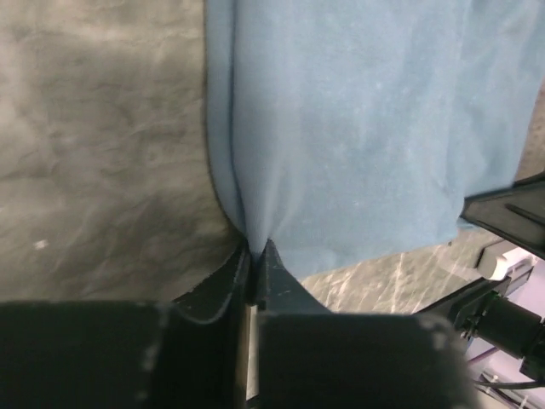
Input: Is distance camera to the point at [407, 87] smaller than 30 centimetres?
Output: yes
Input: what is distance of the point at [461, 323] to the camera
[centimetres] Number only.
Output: 41.7
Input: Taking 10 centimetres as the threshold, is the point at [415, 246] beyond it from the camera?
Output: yes
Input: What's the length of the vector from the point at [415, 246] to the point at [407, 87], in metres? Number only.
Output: 0.115
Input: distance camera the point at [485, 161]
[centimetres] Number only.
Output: 25.8
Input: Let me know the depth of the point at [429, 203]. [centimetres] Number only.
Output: 23.1
